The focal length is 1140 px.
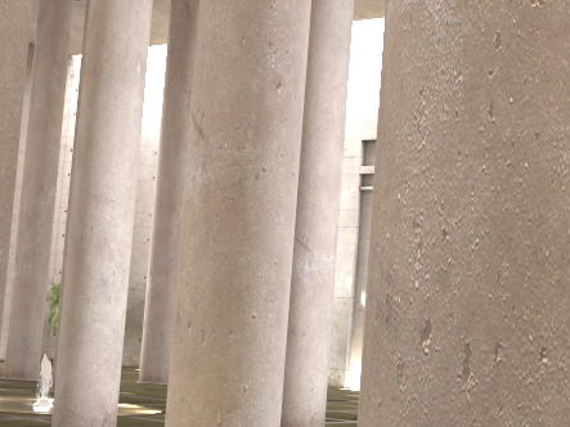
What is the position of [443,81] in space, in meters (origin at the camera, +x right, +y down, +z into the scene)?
(0.41, -0.34, 2.96)

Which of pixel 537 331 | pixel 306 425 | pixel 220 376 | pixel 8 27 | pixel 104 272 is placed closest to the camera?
pixel 537 331

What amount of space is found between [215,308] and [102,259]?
717cm

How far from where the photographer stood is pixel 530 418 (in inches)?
109

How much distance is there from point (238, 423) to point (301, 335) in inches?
381

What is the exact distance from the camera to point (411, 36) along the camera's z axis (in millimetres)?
3074

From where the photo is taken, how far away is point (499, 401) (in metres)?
2.79

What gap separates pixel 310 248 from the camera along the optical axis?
57.3 feet

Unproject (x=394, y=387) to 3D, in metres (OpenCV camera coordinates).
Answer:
(0.28, 0.45, 2.95)

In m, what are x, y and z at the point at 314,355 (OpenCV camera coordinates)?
(0.45, 2.16, 17.33)

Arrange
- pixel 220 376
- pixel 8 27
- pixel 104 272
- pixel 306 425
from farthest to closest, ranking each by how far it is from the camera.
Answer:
pixel 306 425 > pixel 104 272 > pixel 220 376 > pixel 8 27

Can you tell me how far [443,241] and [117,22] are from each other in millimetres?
12614

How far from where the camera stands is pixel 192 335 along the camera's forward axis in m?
7.79

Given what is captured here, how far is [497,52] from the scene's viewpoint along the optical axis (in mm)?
2897

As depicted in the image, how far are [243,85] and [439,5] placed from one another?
4.95m

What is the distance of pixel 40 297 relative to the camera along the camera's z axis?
27.3m

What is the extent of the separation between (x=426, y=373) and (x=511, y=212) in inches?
18.2

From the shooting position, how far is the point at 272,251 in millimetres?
7866

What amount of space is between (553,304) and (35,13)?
3393 cm

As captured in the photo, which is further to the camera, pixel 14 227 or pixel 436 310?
pixel 14 227

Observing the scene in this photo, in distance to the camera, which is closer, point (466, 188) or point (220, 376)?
point (466, 188)

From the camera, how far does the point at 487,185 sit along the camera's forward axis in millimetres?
2864

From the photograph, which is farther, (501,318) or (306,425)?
(306,425)
